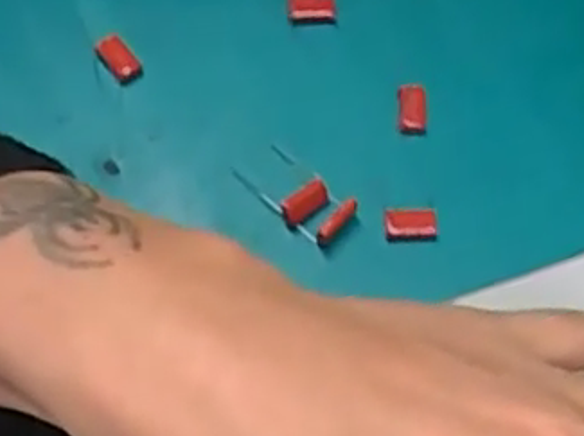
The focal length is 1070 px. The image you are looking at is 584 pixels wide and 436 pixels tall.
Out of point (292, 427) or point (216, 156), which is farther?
point (216, 156)

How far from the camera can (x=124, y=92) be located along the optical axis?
0.354 metres

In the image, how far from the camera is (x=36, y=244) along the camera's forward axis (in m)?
0.226

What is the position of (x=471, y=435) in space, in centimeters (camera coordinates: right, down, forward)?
(3.6, 4.4, 21.5)

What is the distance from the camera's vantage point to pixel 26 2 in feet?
1.165

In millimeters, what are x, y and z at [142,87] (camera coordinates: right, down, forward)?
(-48, -43, 355)

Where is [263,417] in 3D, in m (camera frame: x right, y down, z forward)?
(-0.005, 0.038, 0.203)

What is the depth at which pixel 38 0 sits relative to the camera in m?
0.352

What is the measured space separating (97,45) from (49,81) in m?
0.020

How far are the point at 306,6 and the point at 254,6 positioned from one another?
0.018 meters

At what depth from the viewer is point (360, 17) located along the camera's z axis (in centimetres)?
36.1

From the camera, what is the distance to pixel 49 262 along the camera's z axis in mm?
223

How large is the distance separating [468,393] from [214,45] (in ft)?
0.601

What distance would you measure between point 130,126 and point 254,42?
0.051 meters

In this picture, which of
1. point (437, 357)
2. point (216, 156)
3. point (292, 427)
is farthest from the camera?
point (216, 156)

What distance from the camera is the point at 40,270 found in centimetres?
22.1

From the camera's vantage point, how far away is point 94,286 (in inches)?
8.61

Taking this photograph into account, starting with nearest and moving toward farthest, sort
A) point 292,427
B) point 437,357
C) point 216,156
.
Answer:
point 292,427 < point 437,357 < point 216,156

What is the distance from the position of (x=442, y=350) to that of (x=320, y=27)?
162 mm

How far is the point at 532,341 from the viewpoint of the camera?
0.838 ft

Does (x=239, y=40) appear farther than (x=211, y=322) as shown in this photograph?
Yes

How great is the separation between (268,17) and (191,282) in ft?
0.539
